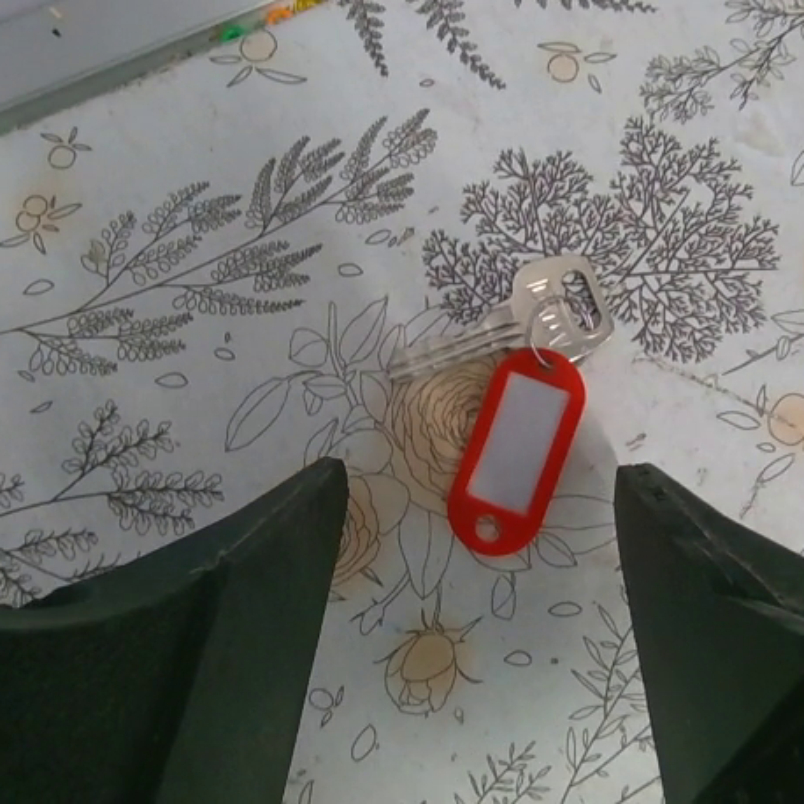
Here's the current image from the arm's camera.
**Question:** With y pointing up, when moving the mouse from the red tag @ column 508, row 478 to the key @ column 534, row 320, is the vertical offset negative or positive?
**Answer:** Positive

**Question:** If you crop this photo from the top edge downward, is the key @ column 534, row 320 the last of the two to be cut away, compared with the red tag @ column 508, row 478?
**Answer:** No

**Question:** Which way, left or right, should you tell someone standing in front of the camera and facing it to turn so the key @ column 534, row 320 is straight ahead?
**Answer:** Left

